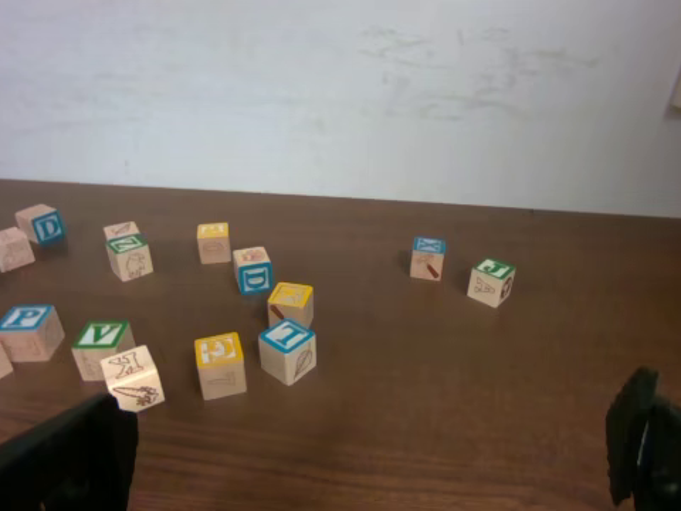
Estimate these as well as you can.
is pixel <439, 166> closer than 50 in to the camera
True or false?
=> True
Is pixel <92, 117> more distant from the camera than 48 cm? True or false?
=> True
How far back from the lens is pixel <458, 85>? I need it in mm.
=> It's roughly 544 mm from the lens.
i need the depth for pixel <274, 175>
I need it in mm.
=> 626 mm.
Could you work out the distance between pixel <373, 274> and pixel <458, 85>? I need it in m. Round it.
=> I'd say 0.26 m.
